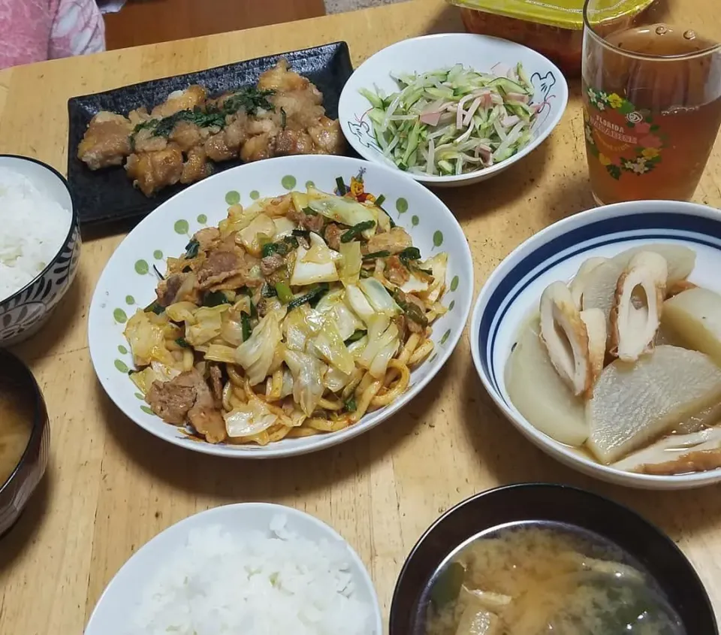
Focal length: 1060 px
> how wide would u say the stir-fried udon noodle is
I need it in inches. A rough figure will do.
Around 7 inches, I'd say.
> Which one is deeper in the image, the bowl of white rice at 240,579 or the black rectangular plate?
The black rectangular plate is further away.
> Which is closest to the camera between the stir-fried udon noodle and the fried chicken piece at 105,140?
That's the stir-fried udon noodle.
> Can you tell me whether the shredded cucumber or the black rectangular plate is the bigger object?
The black rectangular plate is physically larger.
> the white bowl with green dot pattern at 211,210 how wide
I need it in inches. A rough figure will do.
9 inches
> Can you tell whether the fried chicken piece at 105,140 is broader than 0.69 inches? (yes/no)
Yes.
